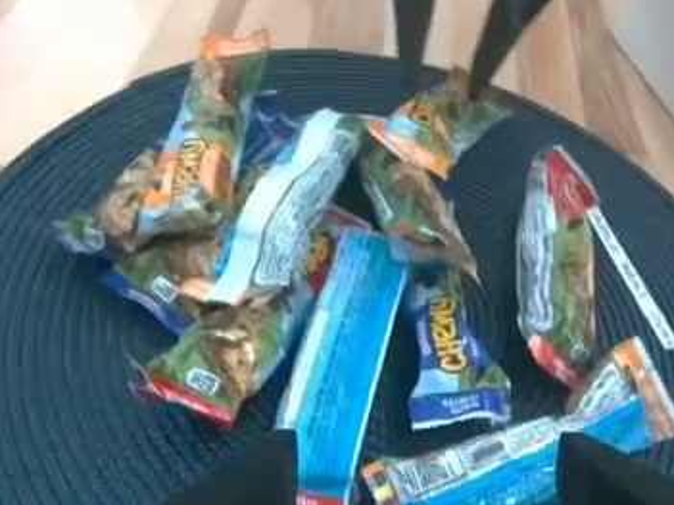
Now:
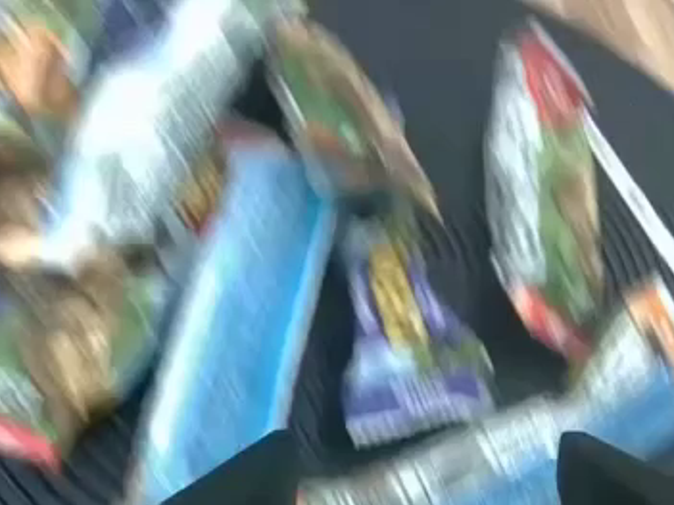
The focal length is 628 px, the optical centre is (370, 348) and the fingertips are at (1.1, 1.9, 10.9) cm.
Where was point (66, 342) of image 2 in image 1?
[232, 352]
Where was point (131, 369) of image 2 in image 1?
[271, 370]
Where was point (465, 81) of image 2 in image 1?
[506, 188]
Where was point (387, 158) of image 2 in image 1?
[446, 241]
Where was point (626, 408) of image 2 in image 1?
[607, 424]
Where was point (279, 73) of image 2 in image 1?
[372, 179]
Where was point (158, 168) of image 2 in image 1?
[289, 241]
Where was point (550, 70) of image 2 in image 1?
[569, 179]
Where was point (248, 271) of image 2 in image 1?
[346, 313]
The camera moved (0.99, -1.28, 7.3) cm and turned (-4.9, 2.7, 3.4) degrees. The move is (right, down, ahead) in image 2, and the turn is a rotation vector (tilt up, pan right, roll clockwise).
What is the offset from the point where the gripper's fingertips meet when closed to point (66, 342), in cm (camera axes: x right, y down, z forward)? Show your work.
Match in image 1: (232, 352)
Lens distortion: small
Corrected for the turn = (232, 352) rotated by (4.9, -2.7, -3.4) degrees = (199, 307)
Parallax in x = 199 − 66 = 133 px
Pixels from centre = 199 − 370 = -171 px
Depth = (focal length × move right − pixels from centre × move ahead) / parallax = (628 × 0.99 − (-171) × 7.3) / 133 = (621.72 − (-1248.3)) / 133 = 1870.02 / 133 = 14.1 cm
Right of the camera = (x − centre x) × depth / focal length = (66 − 370) × 14.1 / 628 = -6.8 cm
Down from the camera = (y − centre y) × depth / focal length = (342 − 348) × 14.1 / 628 = -0.1 cm
From the fingertips = (right, down, depth) − fingertips = (-6.8, -0.1, 14.1) − (1.1, 1.9, 10.9) = (-7.9, -2.0, 3.2) cm
Is that point where the fingertips would close? no
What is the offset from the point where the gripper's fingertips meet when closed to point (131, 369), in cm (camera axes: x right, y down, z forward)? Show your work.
Match in image 1: (271, 370)
Lens distortion: small
Corrected for the turn = (271, 370) rotated by (4.9, -2.7, -3.4) degrees = (240, 323)
Parallax in x = 240 − 131 = 109 px
Pixels from centre = 240 − 370 = -130 px
Depth = (focal length × move right − pixels from centre × move ahead) / parallax = (628 × 0.99 − (-130) × 7.3) / 109 = (621.72 − (-949)) / 109 = 1570.72 / 109 = 14.4 cm
Right of the camera = (x − centre x) × depth / focal length = (131 − 370) × 14.4 / 628 = -5.5 cm
Down from the camera = (y − centre y) × depth / focal length = (369 − 348) × 14.4 / 628 = 0.5 cm
From the fingertips = (right, down, depth) − fingertips = (-5.5, 0.5, 14.4) − (1.1, 1.9, 10.9) = (-6.6, -1.4, 3.5) cm
Is that point where the fingertips would close? no
